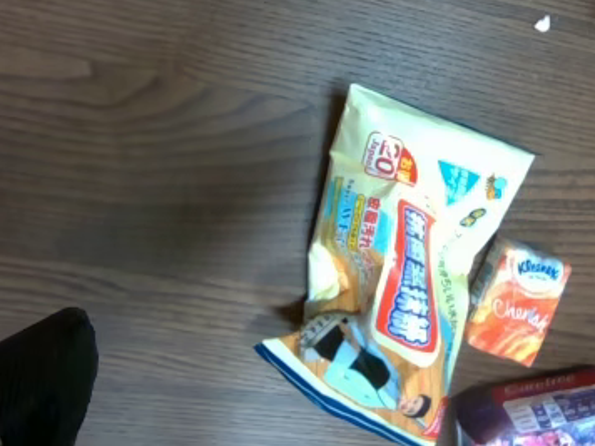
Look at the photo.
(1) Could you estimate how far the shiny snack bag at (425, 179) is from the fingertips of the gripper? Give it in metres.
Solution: 0.229
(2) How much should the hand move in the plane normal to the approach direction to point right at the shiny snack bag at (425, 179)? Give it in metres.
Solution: right: 0.031, down: 0.085
